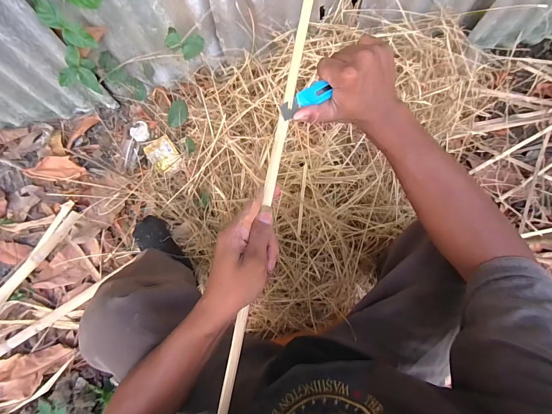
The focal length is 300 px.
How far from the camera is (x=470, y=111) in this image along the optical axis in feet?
2.635

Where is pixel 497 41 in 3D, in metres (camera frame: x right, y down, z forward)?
(0.611, -0.454, 0.897)

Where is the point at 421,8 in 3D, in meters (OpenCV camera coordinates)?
(0.364, -0.495, 0.813)

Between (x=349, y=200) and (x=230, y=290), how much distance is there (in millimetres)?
493

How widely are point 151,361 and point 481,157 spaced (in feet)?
3.097

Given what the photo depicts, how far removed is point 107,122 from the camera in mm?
900

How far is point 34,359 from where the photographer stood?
2.528 feet

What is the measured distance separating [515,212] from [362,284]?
47.1 cm

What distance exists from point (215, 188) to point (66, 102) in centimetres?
50.0

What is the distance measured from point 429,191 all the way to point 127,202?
0.763 metres

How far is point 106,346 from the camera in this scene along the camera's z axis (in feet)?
1.194

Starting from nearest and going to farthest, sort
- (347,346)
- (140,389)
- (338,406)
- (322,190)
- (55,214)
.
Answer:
(140,389) → (338,406) → (347,346) → (322,190) → (55,214)

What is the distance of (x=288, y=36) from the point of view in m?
0.777

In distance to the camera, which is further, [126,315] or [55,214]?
[55,214]

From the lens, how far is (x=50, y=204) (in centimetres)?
84.0

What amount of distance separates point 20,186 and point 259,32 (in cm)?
84.5

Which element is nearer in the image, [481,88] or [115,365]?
[115,365]

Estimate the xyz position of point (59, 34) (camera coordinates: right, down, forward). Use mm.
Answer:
(-477, -375, 664)

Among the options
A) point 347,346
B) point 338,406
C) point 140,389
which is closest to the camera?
point 140,389

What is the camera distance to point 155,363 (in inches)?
12.63

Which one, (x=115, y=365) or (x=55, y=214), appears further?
(x=55, y=214)

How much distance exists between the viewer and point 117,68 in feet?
2.531

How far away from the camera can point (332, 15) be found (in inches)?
29.86
